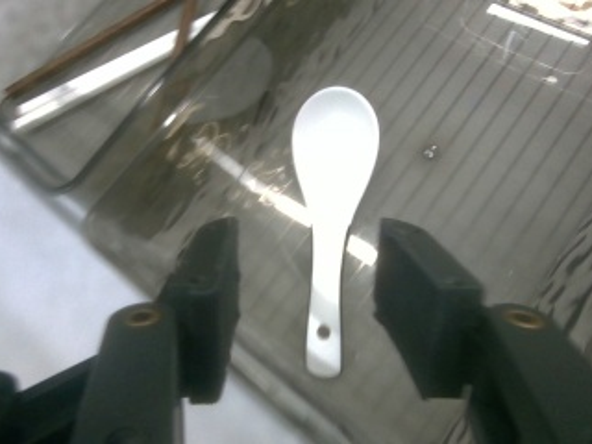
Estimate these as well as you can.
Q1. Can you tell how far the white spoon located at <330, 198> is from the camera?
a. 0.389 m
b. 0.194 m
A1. b. 0.194 m

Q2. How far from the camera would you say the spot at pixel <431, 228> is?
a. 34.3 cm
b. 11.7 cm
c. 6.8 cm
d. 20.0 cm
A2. d. 20.0 cm

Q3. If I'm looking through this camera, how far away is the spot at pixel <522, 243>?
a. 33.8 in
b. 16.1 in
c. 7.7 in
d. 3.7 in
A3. c. 7.7 in

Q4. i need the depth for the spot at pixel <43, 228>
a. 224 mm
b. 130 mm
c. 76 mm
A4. a. 224 mm

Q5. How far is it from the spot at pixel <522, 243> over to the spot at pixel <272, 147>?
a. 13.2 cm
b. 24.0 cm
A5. a. 13.2 cm

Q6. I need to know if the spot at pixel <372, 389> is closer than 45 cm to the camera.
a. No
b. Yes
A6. b. Yes

